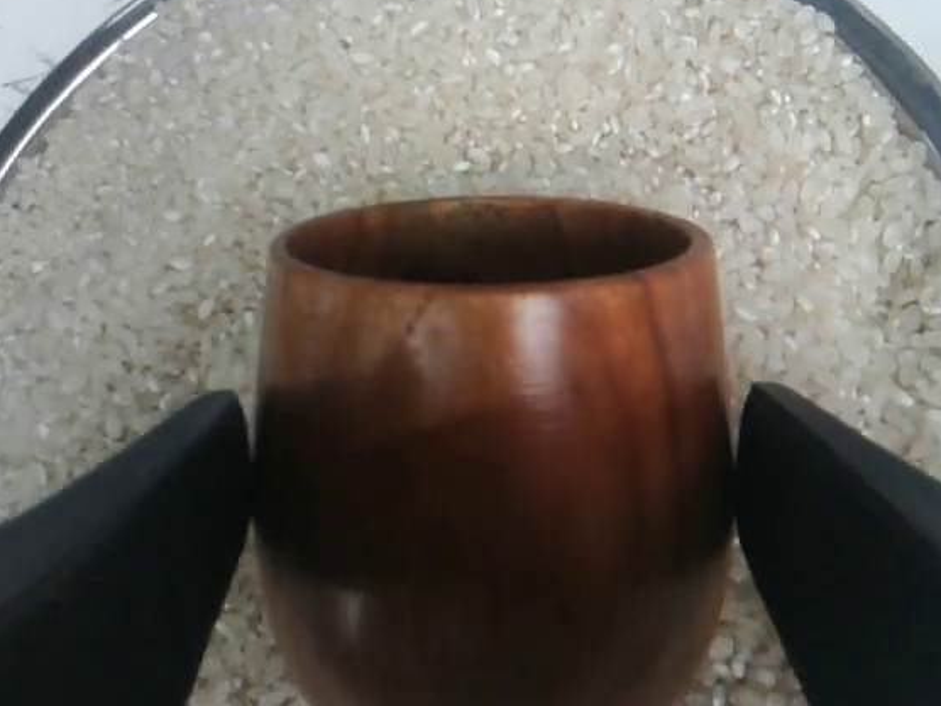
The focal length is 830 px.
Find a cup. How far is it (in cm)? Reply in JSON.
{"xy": [491, 403], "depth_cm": 9.1}
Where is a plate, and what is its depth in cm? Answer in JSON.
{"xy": [43, 97], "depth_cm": 20.2}
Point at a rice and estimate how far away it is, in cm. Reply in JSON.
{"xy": [500, 63], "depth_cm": 17.3}
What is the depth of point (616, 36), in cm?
16.9
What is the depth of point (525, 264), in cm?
14.3
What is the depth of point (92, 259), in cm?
18.0
